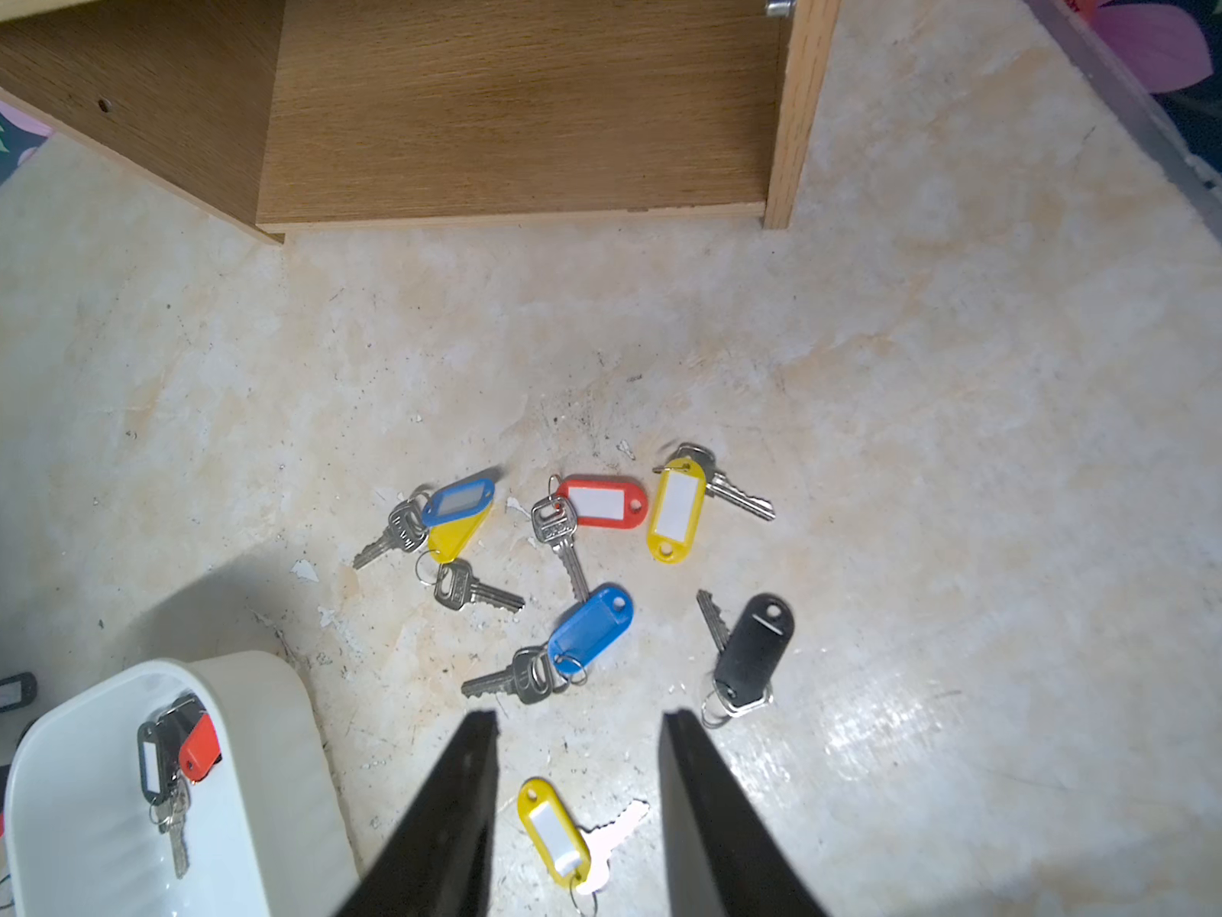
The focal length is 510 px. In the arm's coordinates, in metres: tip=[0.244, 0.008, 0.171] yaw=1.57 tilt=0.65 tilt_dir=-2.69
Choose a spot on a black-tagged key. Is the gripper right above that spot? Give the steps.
Black-tagged key: at (762, 635)
Where the gripper would land: (664, 601)
Error right in the picture ≈ 0.044 m
Error up in the picture ≈ -0.012 m
Picture right, in the arm's axes = (cos(yaw), sin(yaw)) = (cos(1.57), sin(1.57)) = (0.001, 1.000)
Picture up, in the arm's axes = (-sin(yaw), cos(yaw)) = (-1.000, 0.001)
Move = error right · picture right + error up · picture up = 0.044 · (0.001, 1.000) + (-0.012) · (-1.000, 0.001) = (0.012, 0.044) m
Goal = tip + move = (0.244, 0.008) + (0.012, 0.044) = (0.256, 0.052) m
Length of the move = √(0.012² + 0.044²) = 0.046 m
Lined up (within 0.02 m)? 0.046 ≥ 0.02, so no
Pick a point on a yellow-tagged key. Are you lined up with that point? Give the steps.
Yellow-tagged key: at (680, 488)
Where the gripper would land: (664, 601)
Error right in the picture ≈ 0.009 m
Error up in the picture ≈ 0.051 m
Picture right, in the arm's axes = (cos(yaw), sin(yaw)) = (cos(1.57), sin(1.57)) = (0.001, 1.000)
Picture up, in the arm's axes = (-sin(yaw), cos(yaw)) = (-1.000, 0.001)
Move = error right · picture right + error up · picture up = 0.009 · (0.001, 1.000) + 0.051 · (-1.000, 0.001) = (-0.051, 0.009) m
Goal = tip + move = (0.244, 0.008) + (-0.051, 0.009) = (0.193, 0.017) m
Length of the move = √((-0.051)² + 0.009²) = 0.052 m
Lined up (within 0.02 m)? 0.052 ≥ 0.02, so no
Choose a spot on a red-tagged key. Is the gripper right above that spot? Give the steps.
Red-tagged key: at (609, 501)
Where the gripper would land: (664, 601)
Error right in the picture ≈ -0.026 m
Error up in the picture ≈ 0.045 m
Picture right, in the arm's axes = (cos(yaw), sin(yaw)) = (cos(1.57), sin(1.57)) = (0.001, 1.000)
Picture up, in the arm's axes = (-sin(yaw), cos(yaw)) = (-1.000, 0.001)
Move = error right · picture right + error up · picture up = -0.026 · (0.001, 1.000) + 0.045 · (-1.000, 0.001) = (-0.045, -0.026) m
Goal = tip + move = (0.244, 0.008) + (-0.045, -0.026) = (0.199, -0.018) m
Length of the move = √((-0.045)² + (-0.026)²) = 0.052 m
Lined up (within 0.02 m)? 0.052 ≥ 0.02, so no
